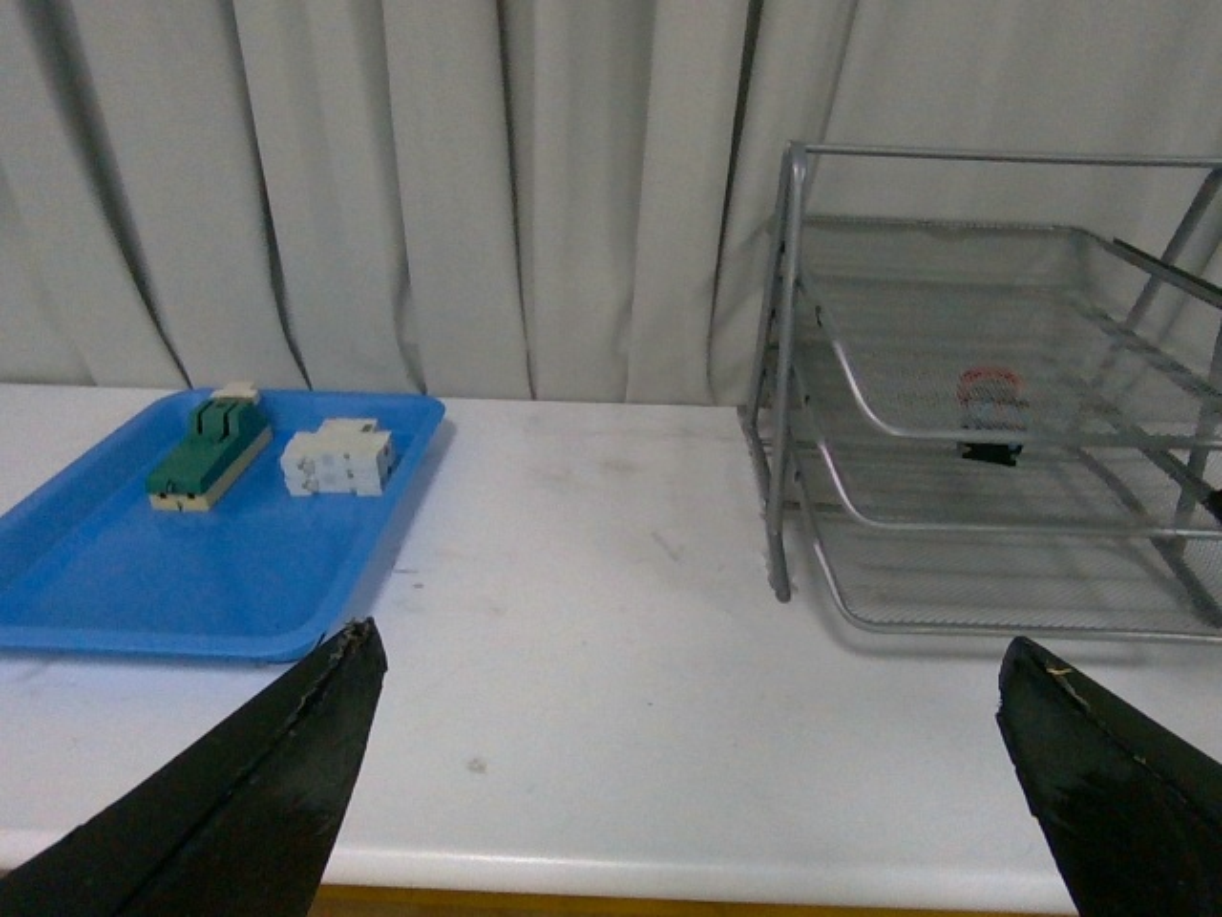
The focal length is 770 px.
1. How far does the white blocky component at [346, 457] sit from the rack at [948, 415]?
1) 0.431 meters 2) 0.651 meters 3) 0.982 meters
1
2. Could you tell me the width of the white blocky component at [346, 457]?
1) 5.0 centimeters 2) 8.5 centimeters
2
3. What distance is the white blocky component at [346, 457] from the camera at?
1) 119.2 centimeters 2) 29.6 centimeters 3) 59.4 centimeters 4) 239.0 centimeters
3
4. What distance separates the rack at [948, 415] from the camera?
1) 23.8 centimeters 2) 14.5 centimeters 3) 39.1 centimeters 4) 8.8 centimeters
3
